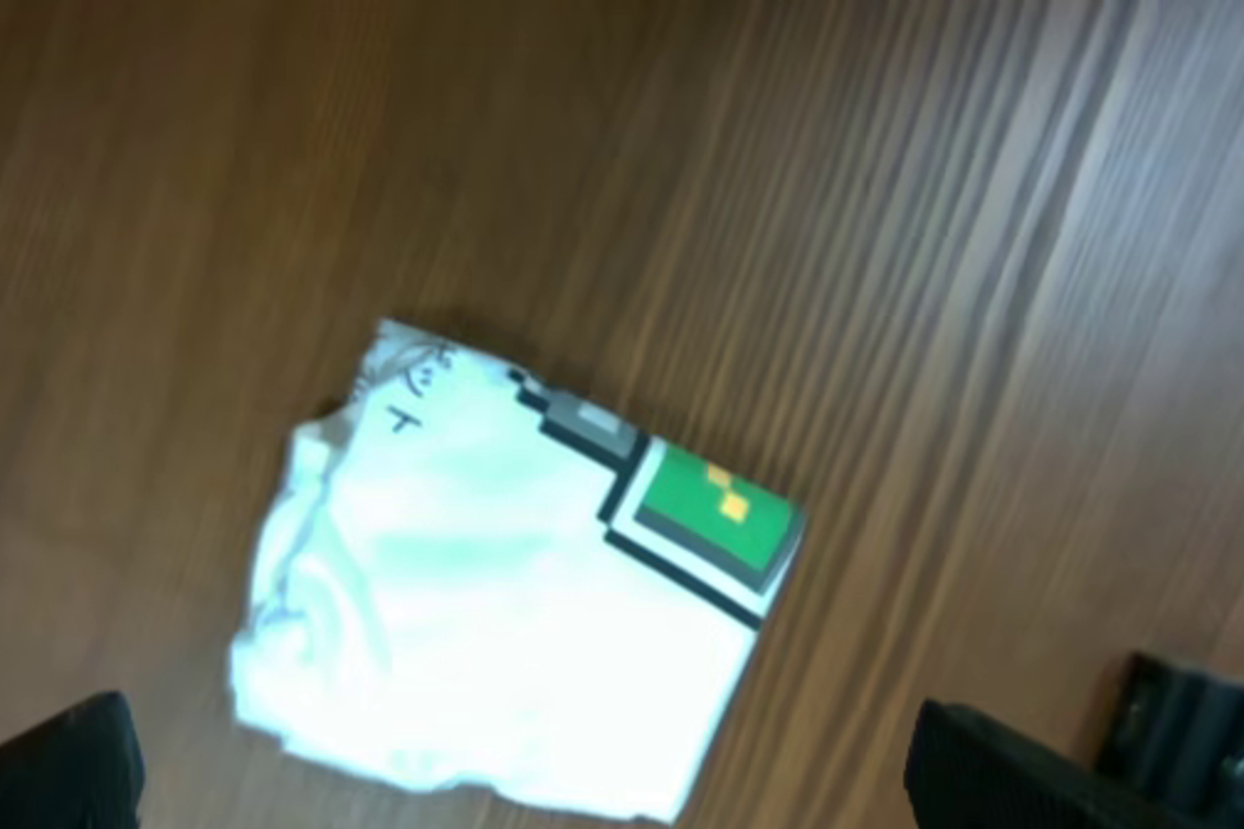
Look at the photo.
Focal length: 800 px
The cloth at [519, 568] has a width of 18.0 cm.
